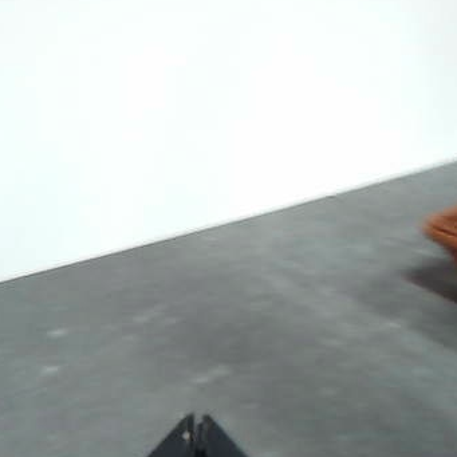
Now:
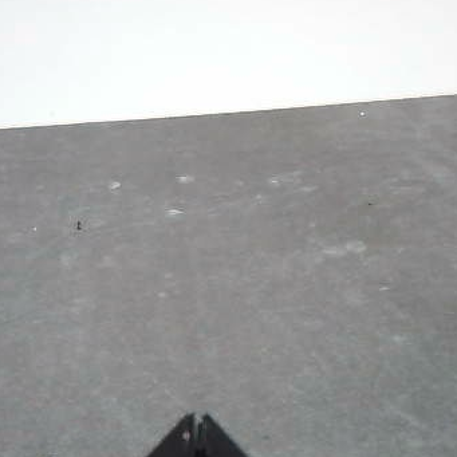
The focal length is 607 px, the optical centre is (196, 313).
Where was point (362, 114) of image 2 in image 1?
[210, 239]
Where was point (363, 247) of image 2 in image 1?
[228, 369]
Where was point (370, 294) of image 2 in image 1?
[240, 415]
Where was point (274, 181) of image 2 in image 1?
[140, 319]
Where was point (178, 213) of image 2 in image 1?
[55, 370]
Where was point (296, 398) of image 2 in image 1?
out of view
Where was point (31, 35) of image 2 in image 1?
out of view
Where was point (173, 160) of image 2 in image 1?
[44, 315]
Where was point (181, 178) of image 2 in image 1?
[54, 333]
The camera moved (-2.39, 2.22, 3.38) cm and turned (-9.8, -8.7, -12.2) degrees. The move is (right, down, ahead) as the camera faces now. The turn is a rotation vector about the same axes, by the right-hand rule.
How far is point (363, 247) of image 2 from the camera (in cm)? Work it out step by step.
In image 1: (228, 369)
Lens distortion: small
Without the rotation = (228, 369) rotated by (9.8, 8.7, 12.2) degrees = (320, 281)
Shift in x = 320 - 363 = -43 px
Pixels from centre = 320 - 196 = 124 px
Depth = (focal length * move right - pixels from centre * move ahead) / shift = (607 * (-2.39) - 124 * 3.38) / (-43) = (-1450.73 - 419.12) / (-43) = -1869.85 / (-43) = 43.5 cm
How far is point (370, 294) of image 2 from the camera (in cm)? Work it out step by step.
In image 1: (240, 415)
Lens distortion: small
Without the rotation = (240, 415) rotated by (9.8, 8.7, 12.2) degrees = (321, 329)
Shift in x = 321 - 370 = -49 px
Pixels from centre = 321 - 196 = 125 px
Depth = (focal length * move right - pixels from centre * move ahead) / shift = (607 * (-2.39) - 125 * 3.38) / (-49) = (-1450.73 - 422.5) / (-49) = -1873.23 / (-49) = 38.2 cm
